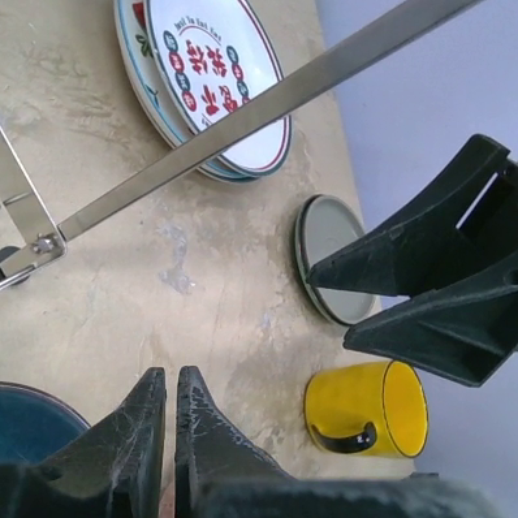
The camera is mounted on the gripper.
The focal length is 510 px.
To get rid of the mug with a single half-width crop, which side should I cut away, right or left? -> right
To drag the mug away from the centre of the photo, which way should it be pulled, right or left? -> right
